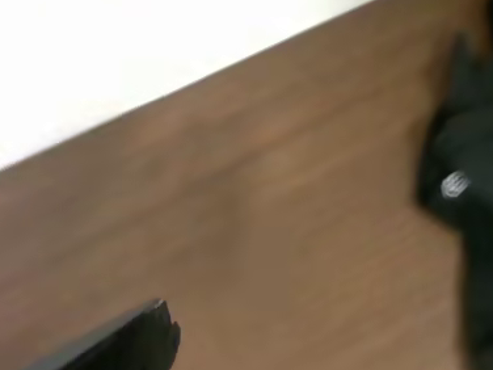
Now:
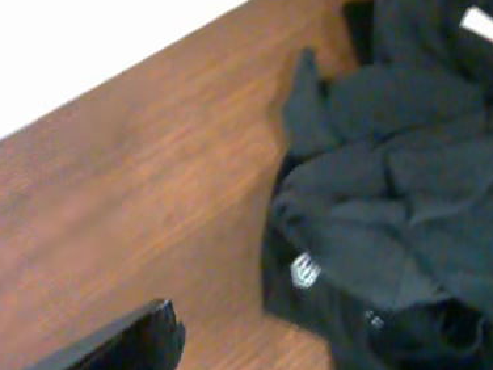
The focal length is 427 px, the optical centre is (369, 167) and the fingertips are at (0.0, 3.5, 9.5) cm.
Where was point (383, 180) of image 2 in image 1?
out of view
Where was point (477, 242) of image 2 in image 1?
out of view
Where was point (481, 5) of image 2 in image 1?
out of view
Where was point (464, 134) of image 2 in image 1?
out of view
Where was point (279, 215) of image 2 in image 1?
[444, 144]
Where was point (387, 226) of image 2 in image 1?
out of view
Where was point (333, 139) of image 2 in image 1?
[480, 100]
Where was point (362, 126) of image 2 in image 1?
out of view
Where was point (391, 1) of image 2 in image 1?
out of view
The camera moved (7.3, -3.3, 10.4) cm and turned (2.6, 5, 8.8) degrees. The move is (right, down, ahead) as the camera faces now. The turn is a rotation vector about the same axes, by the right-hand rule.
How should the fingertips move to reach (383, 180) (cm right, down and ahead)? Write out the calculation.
In image 1: out of view, so can't triangulate
Depth by eye ≈ 22.4 cm
Right of the camera = (x - centre x) × depth / focal length = (383 - 369) × 22.4 / 427 = 0.7 cm
Down from the camera = (y - centre y) × depth / focal length = (180 - 167) × 22.4 / 427 = 0.7 cm
From the fingertips = (right, down, depth) - fingertips = (0.7, 0.7, 22.4) - (0.0, 3.5, 9.5) = (0.7, -2.8, 12.9) cm
Between the fingers? no
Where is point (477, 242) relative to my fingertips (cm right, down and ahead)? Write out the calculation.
In image 1: out of view, so can't triangulate
Depth by eye ≈ 21.4 cm
Right of the camera = (x - centre x) × depth / focal length = (477 - 369) × 21.4 / 427 = 5.4 cm
Down from the camera = (y - centre y) × depth / focal length = (242 - 167) × 21.4 / 427 = 3.8 cm
From the fingertips = (right, down, depth) - fingertips = (5.4, 3.8, 21.4) - (0.0, 3.5, 9.5) = (5.4, 0.3, 11.9) cm
Between the fingers? no
